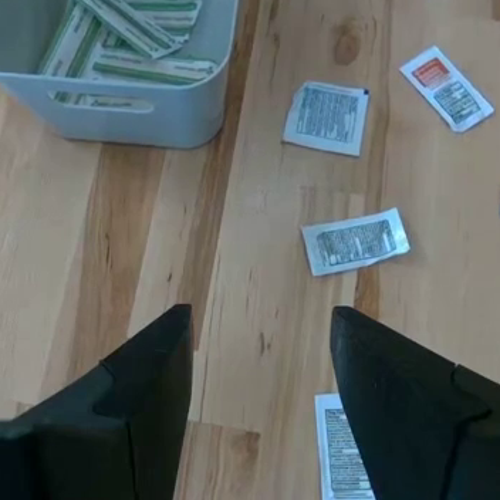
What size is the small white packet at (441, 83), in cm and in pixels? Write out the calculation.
Actual span ≈ 6.1 cm
Endpoints: (417, 55), (476, 123)
Span in pixels = √((476 - 417)² + (123 - 55)²) = 90 px
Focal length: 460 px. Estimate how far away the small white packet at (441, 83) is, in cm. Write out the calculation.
Depth = focal length × actual span / span in pixels = 460 × 6.1 / 90 = 31.2 cm
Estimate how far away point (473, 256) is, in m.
0.281
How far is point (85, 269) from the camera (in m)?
0.288
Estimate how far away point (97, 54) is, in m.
0.309
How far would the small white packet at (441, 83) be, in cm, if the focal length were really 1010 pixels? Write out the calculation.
Depth = focal length × actual span / span in pixels = 1010 × 6.1 / 90 = 68.5 cm
